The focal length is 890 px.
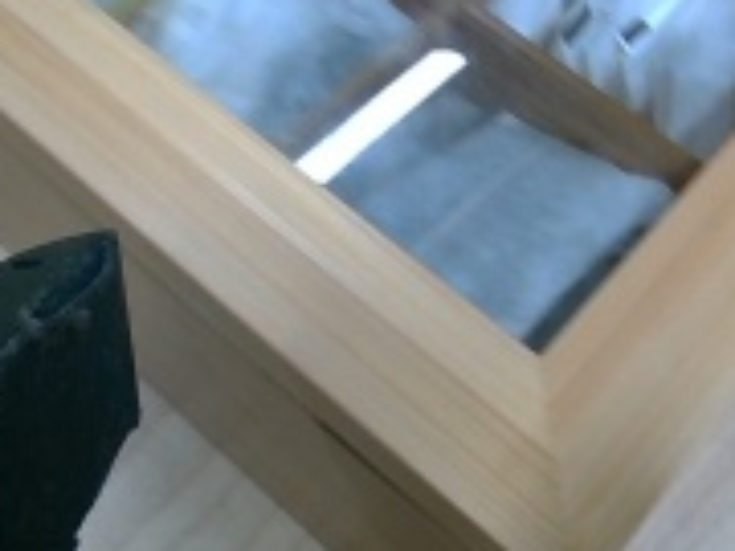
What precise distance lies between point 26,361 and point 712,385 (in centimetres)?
8.9

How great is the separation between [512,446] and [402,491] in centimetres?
1.9

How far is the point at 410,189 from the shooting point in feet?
0.524

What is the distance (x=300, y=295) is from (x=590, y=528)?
0.050 meters

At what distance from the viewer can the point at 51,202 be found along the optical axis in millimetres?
156

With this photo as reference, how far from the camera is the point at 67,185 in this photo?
14.2 cm

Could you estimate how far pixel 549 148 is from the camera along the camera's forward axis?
0.535 ft

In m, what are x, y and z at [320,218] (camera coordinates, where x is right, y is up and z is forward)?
(-0.007, 0.008, 0.130)

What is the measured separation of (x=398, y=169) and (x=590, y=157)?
3.5 centimetres

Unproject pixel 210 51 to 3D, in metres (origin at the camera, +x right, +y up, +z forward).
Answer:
(-0.029, 0.042, 0.170)

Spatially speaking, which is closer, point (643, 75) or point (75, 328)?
point (75, 328)

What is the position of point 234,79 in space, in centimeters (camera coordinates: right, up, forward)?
(-2.5, 3.7, 17.1)

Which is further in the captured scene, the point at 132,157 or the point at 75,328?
the point at 132,157

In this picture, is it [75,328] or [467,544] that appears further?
[467,544]

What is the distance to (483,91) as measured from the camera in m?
0.173

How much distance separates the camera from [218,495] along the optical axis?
0.194m

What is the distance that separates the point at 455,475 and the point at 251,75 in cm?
9.3

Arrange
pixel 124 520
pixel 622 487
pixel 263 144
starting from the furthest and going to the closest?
pixel 124 520 → pixel 263 144 → pixel 622 487

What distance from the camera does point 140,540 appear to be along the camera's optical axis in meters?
0.189

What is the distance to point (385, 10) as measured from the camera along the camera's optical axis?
0.576ft

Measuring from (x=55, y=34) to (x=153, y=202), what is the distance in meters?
0.035

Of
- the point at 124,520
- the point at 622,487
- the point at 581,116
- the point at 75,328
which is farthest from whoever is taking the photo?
the point at 124,520

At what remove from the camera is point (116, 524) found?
7.49 inches
